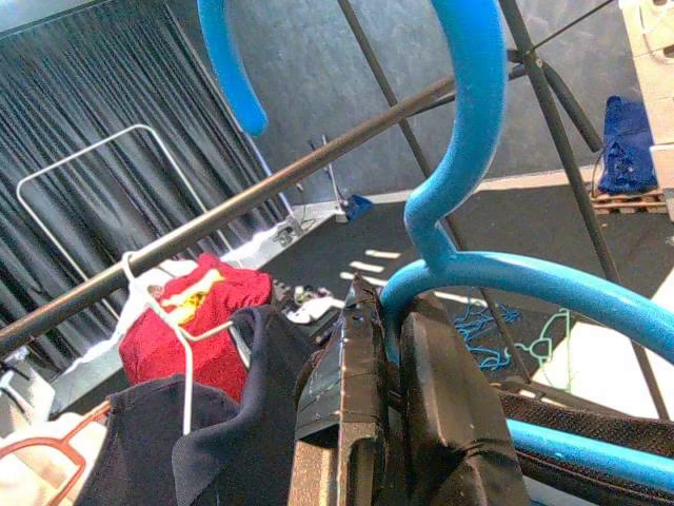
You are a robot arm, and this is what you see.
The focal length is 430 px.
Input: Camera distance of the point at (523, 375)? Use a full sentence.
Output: The distance between the camera and the point at (523, 375) comes out to 102.0 centimeters.
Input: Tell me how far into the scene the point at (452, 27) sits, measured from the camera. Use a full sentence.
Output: Relative to the camera, the point at (452, 27) sits at a depth of 6.3 centimeters.
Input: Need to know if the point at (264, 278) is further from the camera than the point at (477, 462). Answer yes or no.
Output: yes
